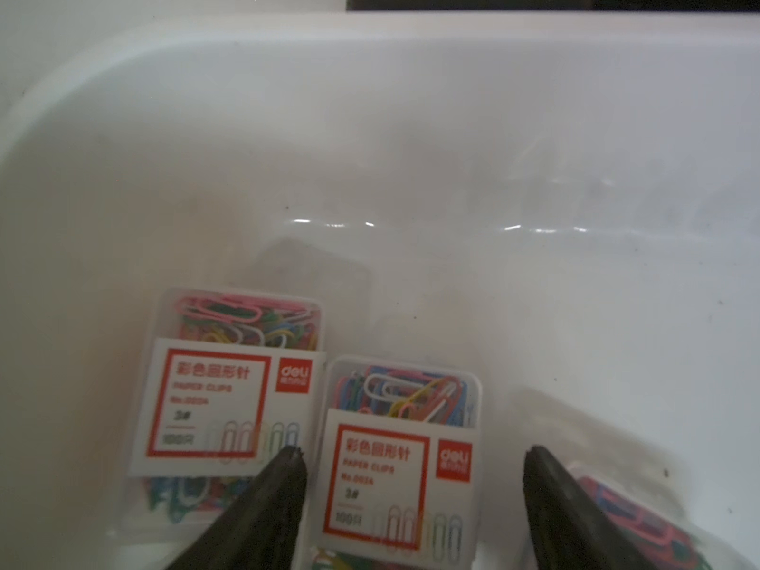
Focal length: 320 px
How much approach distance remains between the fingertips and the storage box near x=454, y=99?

The storage box near x=454, y=99 lies ahead of the gripper tips, along the gripper axis, by 34 millimetres.

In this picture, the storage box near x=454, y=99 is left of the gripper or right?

Relative to the gripper, the storage box near x=454, y=99 is on the right.

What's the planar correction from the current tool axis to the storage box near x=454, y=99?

The sideways and vertical offset from the gripper's axis to the storage box near x=454, y=99 is 10 millimetres right and 91 millimetres up.

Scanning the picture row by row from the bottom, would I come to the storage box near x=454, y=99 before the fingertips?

No.

